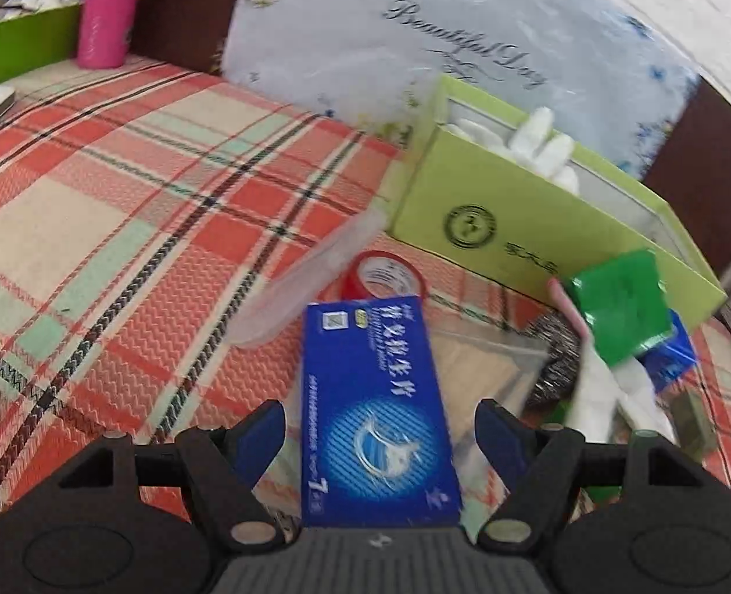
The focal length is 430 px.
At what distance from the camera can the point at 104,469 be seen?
0.253 ft

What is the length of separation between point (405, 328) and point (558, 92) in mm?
351

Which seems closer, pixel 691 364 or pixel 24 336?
pixel 24 336

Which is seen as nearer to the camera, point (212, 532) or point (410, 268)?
point (212, 532)

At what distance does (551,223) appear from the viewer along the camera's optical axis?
264 mm

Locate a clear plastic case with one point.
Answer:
[316,280]

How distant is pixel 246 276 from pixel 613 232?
236 millimetres

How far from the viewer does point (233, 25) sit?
0.39 meters

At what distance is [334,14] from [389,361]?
377 millimetres

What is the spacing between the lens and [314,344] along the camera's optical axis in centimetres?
16.8

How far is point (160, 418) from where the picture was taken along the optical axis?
155 mm

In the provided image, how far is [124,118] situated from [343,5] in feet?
0.78

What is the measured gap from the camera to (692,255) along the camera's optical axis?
318 millimetres

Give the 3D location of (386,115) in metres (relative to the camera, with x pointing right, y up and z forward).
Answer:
(0.022, 0.193, 0.433)

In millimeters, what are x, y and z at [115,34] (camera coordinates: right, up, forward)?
(-278, 289, 352)

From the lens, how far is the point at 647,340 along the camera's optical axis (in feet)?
0.75

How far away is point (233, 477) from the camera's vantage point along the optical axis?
0.08 m

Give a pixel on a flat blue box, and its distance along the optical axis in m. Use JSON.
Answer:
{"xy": [377, 414], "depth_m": 0.145}

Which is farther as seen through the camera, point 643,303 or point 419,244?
point 419,244
